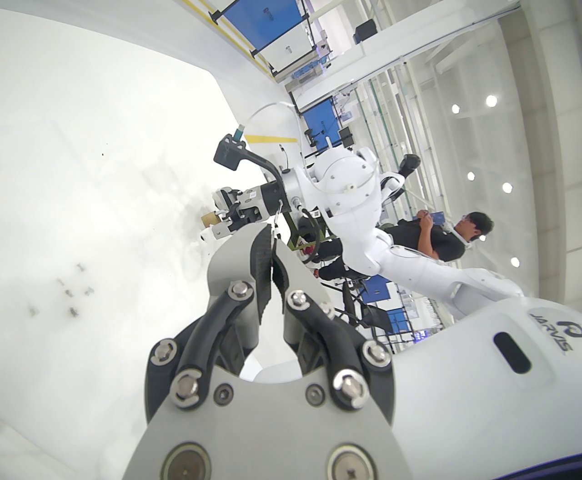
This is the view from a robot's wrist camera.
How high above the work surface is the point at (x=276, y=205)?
15.2 cm
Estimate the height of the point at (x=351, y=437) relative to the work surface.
25.4 cm
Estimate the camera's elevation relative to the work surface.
27.2 cm
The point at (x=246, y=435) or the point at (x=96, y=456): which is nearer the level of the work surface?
the point at (x=96, y=456)
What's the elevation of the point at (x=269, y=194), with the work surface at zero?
15.0 cm
